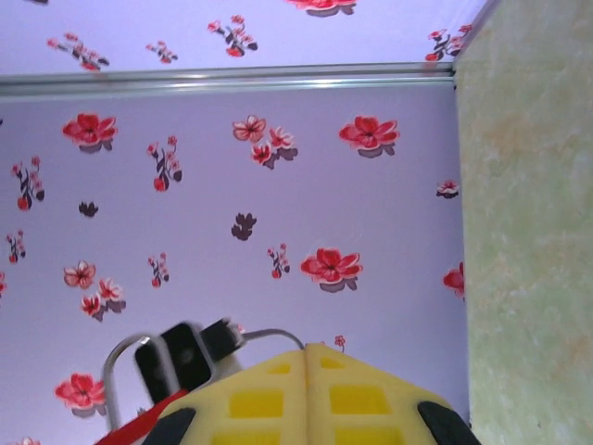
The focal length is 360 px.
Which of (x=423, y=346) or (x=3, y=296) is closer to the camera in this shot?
(x=423, y=346)

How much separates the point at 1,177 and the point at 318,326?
2.384 feet

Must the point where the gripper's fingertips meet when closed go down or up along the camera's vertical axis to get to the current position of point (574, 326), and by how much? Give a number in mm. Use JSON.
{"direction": "down", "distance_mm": 63}

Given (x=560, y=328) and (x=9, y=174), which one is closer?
(x=560, y=328)

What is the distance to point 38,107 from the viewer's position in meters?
0.75

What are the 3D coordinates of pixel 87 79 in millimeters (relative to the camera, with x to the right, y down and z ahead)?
(-434, -295, 733)

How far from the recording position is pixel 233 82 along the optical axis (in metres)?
0.72

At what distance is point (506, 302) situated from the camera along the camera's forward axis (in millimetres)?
468

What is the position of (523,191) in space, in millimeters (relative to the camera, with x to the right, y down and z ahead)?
(267, -38, 425)

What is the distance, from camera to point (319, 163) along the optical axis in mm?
727

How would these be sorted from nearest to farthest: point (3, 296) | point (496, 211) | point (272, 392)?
1. point (272, 392)
2. point (496, 211)
3. point (3, 296)

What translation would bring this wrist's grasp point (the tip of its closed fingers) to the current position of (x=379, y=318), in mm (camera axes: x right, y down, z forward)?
(154, 148, 604)

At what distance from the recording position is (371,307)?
700 millimetres

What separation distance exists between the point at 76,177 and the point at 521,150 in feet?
2.61

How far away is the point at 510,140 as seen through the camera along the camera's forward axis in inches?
17.87

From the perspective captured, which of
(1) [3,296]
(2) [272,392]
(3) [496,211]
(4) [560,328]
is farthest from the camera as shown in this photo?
(1) [3,296]

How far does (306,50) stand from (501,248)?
470 millimetres

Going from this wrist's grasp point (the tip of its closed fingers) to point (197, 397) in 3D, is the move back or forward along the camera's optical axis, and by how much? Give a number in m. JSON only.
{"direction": "back", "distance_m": 0.025}

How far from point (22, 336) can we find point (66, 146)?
0.40 metres

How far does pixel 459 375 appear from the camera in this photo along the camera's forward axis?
2.225 feet

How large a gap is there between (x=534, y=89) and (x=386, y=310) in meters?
0.45

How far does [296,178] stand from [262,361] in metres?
0.37

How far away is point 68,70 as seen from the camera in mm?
717

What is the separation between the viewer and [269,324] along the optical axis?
2.326 ft

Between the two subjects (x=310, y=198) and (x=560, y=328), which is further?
(x=310, y=198)

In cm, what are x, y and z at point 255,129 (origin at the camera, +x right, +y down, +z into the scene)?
(-8.9, -19.2, 73.7)

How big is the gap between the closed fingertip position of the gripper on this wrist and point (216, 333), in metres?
0.16
